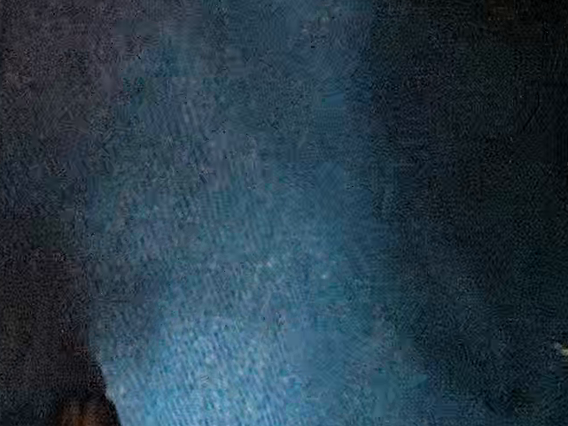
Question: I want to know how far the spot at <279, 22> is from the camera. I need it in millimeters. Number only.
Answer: 99

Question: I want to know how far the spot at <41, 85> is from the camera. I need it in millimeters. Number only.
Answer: 75

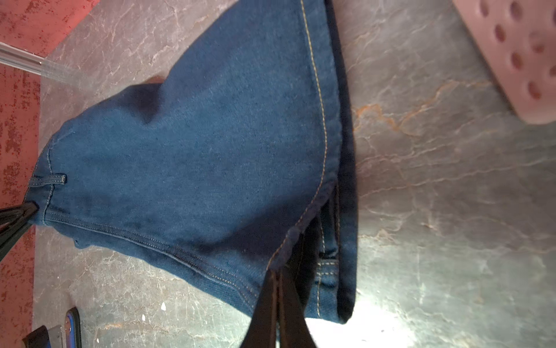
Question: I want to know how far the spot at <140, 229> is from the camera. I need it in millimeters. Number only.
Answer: 241

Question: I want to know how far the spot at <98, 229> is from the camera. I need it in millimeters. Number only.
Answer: 270

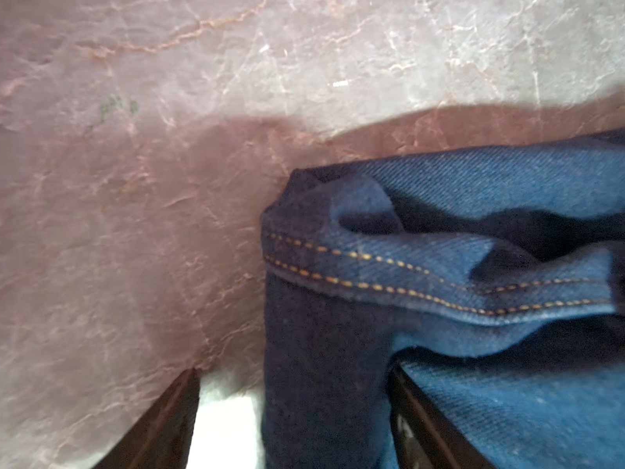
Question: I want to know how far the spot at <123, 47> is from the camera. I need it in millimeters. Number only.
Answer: 83

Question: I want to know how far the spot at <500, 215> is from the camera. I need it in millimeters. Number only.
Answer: 109

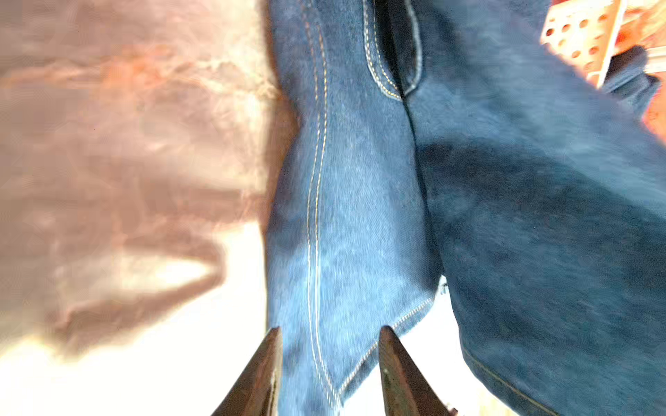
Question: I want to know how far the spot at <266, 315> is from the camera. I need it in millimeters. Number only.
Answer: 125

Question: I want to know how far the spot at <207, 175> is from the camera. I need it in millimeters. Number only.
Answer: 93

